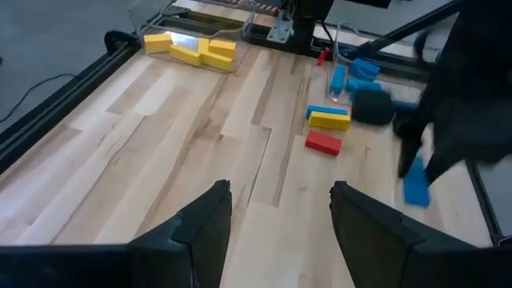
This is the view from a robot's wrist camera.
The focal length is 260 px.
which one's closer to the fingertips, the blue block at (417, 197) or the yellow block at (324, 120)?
blue block
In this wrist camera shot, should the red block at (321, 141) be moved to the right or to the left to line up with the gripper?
left
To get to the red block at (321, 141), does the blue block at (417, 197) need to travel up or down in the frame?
up
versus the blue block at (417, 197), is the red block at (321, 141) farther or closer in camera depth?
farther
